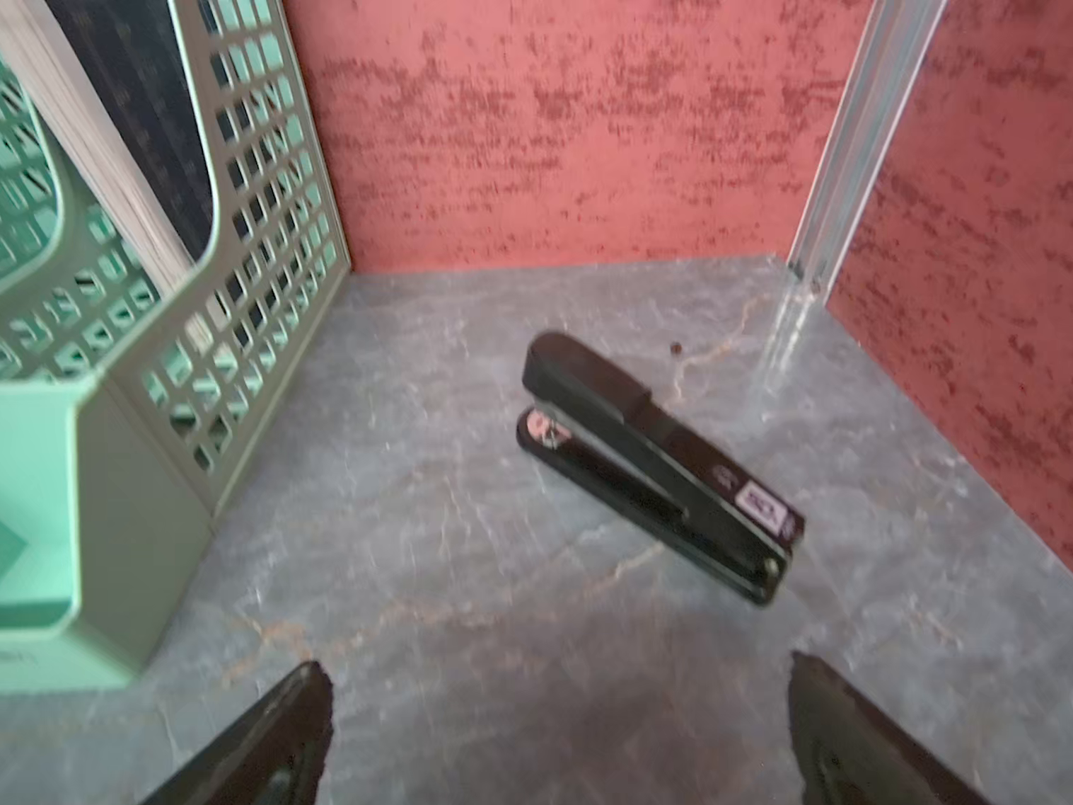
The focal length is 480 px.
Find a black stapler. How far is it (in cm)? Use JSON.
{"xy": [656, 473], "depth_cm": 21.4}
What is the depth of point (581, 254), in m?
0.456
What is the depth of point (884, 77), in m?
0.364
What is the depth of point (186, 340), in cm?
21.7
